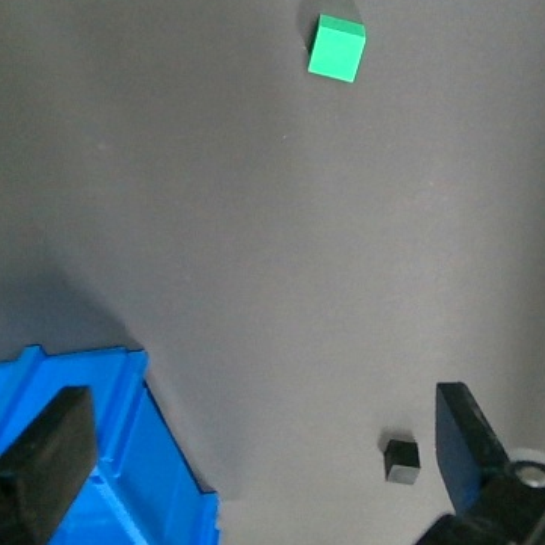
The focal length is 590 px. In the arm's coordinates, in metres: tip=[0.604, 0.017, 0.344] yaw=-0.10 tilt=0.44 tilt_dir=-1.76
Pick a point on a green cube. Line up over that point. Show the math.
Green cube: pixel (335, 49)
Spot straight below the gripper: (305, 58)
Gap right in the image ≈ 0.024 m
Gap up in the image ≈ 0.015 m
Image right, in the arm's axes = (cos(yaw), sin(yaw)) = (cos(-0.10), sin(-0.10)) = (0.995, -0.100)
Image up, in the arm's axes = (-sin(yaw), cos(yaw)) = (0.100, 0.995)
Move = gap right × image right + gap up × image up = 0.024 × (0.995, -0.100) + 0.015 × (0.100, 0.995) = (0.025, 0.013) m
New position = tip + move = (0.604, 0.017) + (0.025, 0.013) = (0.629, 0.030) m
Length of the move = √(0.025² + 0.013²) = 0.028 m
Already lined up (within 0.02 m)? 0.028 ≥ 0.02, so no
